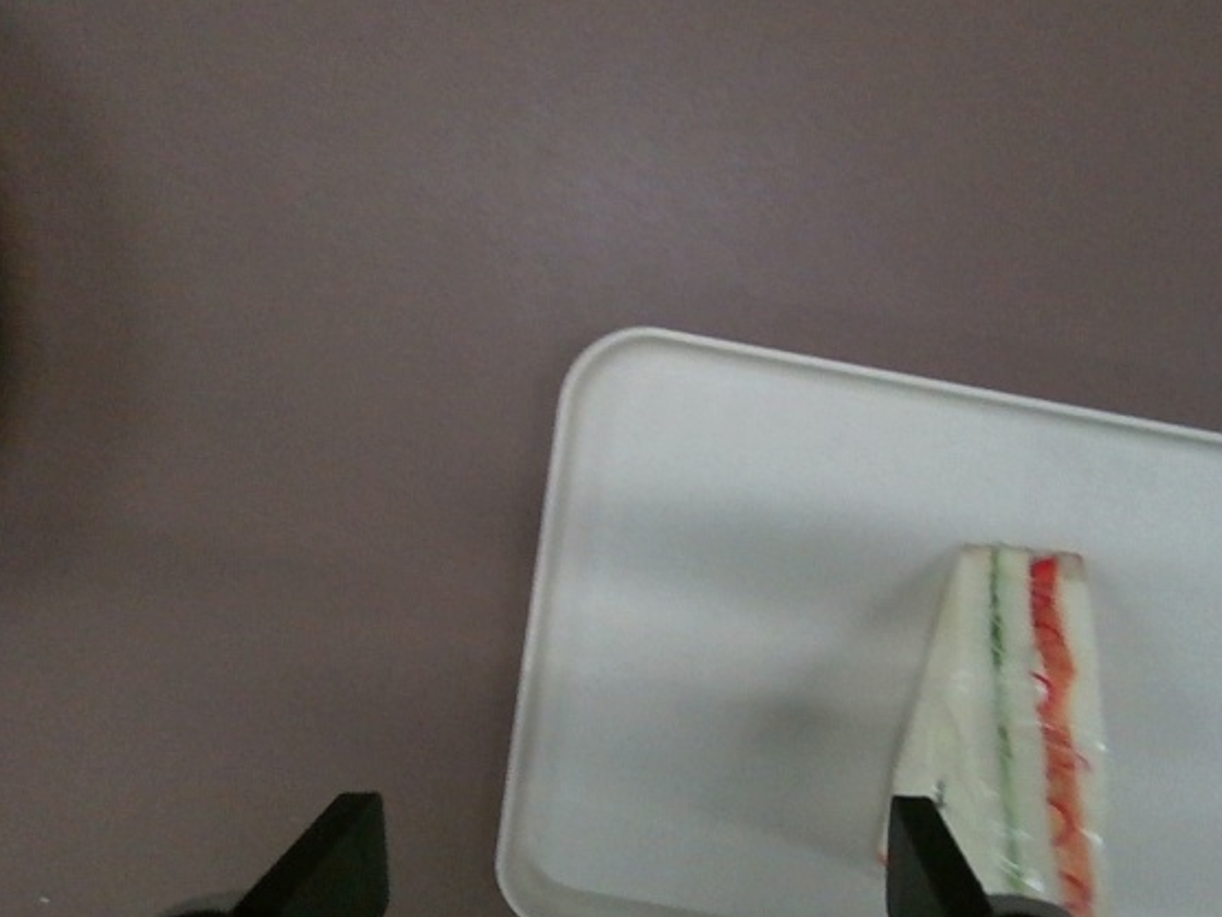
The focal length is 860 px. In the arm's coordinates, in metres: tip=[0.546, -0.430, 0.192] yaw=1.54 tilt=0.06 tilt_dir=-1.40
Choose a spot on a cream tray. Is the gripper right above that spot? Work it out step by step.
Cream tray: pixel (724, 652)
Where the gripper would land: (700, 579)
Offset right in the image ≈ 0.010 m
Offset up in the image ≈ -0.031 m
Image right, in the arm's axes = (cos(yaw), sin(yaw)) = (cos(1.54), sin(1.54)) = (0.031, 1.000)
Image up, in the arm's axes = (-sin(yaw), cos(yaw)) = (-1.000, 0.031)
Move = offset right × image right + offset up × image up = 0.010 × (0.031, 1.000) + (-0.031) × (-1.000, 0.031) = (0.031, 0.009) m
Goal = tip + move = (0.546, -0.430) + (0.031, 0.009) = (0.577, -0.421) m
Length of the move = √(0.031² + 0.009²) = 0.032 m
Lined up (within 0.02 m)? 0.032 ≥ 0.02, so no
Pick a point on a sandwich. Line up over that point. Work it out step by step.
Sandwich: pixel (1012, 733)
Where the gripper would land: (700, 579)
Offset right in the image ≈ 0.119 m
Offset up in the image ≈ -0.051 m
Image right, in the arm's axes = (cos(yaw), sin(yaw)) = (cos(1.54), sin(1.54)) = (0.031, 1.000)
Image up, in the arm's axes = (-sin(yaw), cos(yaw)) = (-1.000, 0.031)
Move = offset right × image right + offset up × image up = 0.119 × (0.031, 1.000) + (-0.051) × (-1.000, 0.031) = (0.055, 0.117) m
Goal = tip + move = (0.546, -0.430) + (0.055, 0.117) = (0.601, -0.313) m
Length of the move = √(0.055² + 0.117²) = 0.129 m
Lined up before the move (within 0.02 m)? 0.129 ≥ 0.02, so no
